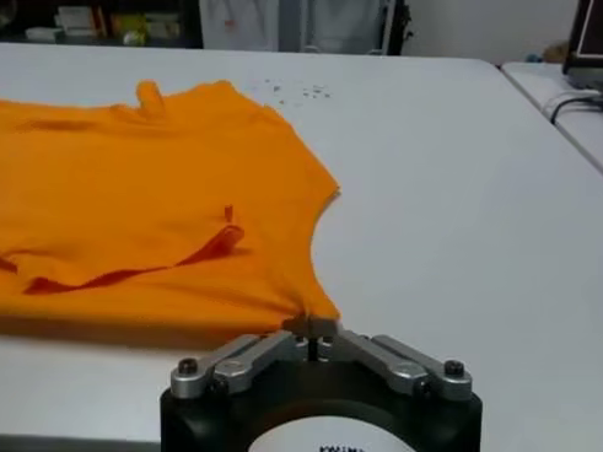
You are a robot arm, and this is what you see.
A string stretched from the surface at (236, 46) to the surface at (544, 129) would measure 53.2 inches.
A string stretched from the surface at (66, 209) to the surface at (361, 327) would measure 10.0 inches.
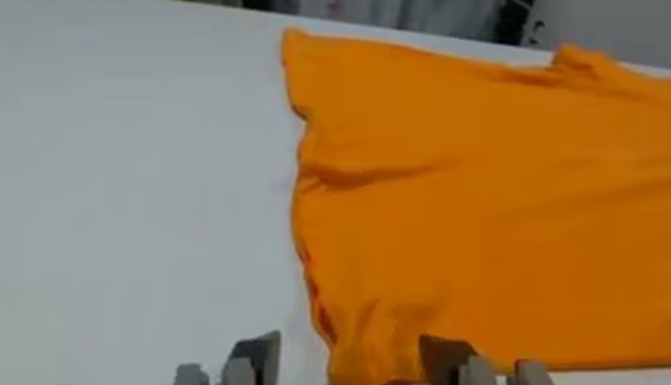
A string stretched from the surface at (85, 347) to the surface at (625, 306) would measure 10.0 inches.
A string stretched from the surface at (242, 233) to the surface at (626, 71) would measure 21.4 inches.
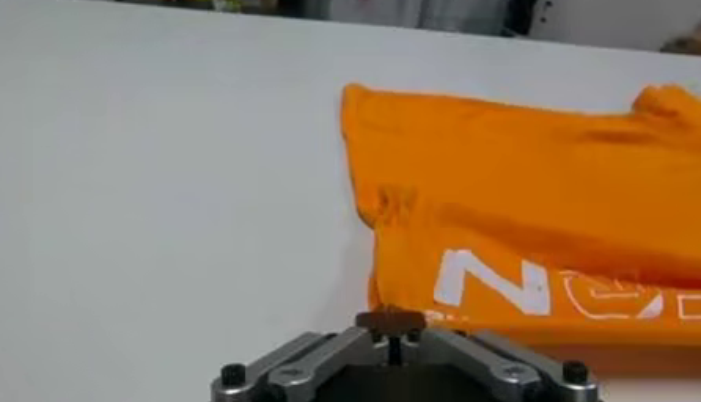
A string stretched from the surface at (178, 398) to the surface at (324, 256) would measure 4.4 inches.
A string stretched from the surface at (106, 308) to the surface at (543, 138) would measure 14.2 inches.
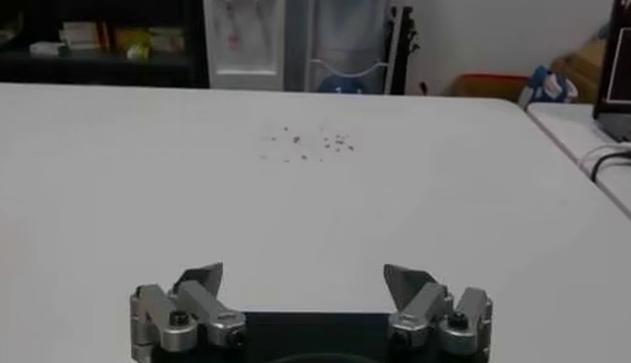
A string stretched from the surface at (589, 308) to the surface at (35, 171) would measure 21.4 inches.
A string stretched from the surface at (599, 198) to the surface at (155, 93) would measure 23.2 inches.
